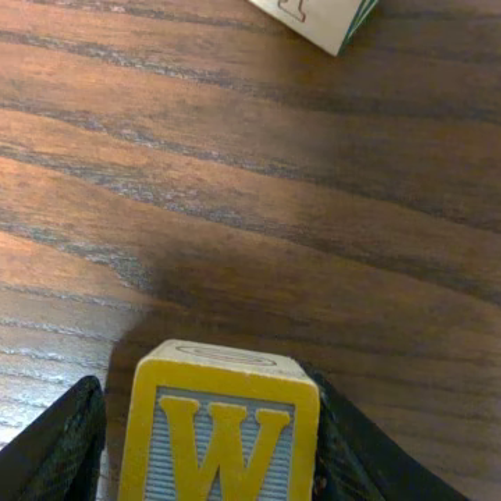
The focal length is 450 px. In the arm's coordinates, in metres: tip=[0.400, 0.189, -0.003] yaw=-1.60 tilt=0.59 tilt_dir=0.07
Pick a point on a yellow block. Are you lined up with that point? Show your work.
Yellow block: at (223, 405)
Going straight down, the gripper lands at: (192, 414)
Offset right in the picture ≈ 0.007 m
Offset up in the picture ≈ 0.006 m
Picture right, in the arm's axes = (cos(yaw), sin(yaw)) = (cos(-1.60), sin(-1.60)) = (-0.029, -1.000)
Picture up, in the arm's axes = (-sin(yaw), cos(yaw)) = (1.000, -0.029)
Move = offset right * picture right + offset up * picture up = 0.007 * (-0.029, -1.000) + 0.006 * (1.000, -0.029) = (0.006, -0.007) m
Goal = tip + move = (0.400, 0.189) + (0.006, -0.007) = (0.406, 0.182) m
Length of the move = sqrt(0.006^2 + (-0.007)^2) = 0.009 m
Lined up (within 0.02 m)? 0.009 < 0.02, so yes
